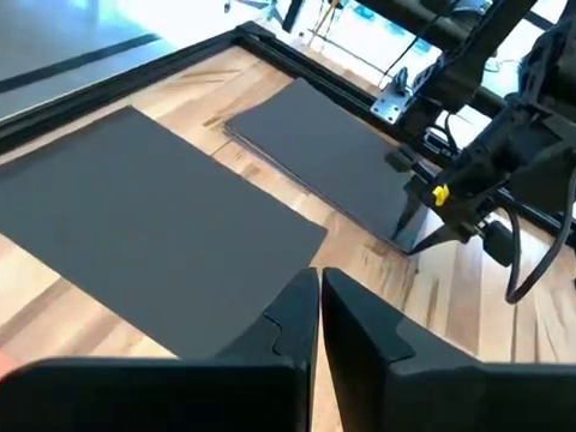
Verify: the spot at (351, 118) has smaller depth from the camera than the spot at (192, 353). Write 1 for yes and 0 for no. Answer: 0
Compare the spot at (29, 231) with the spot at (316, 82): which one is closer to the camera? Answer: the spot at (29, 231)
farther from camera: the spot at (88, 108) or the spot at (564, 85)? Answer: the spot at (88, 108)
Along the viewing direction, how far away is the spot at (527, 166)? Answer: 0.343 m
Measure the straight-line distance from the spot at (527, 166) to the spot at (192, 353). Answer: 0.332 m
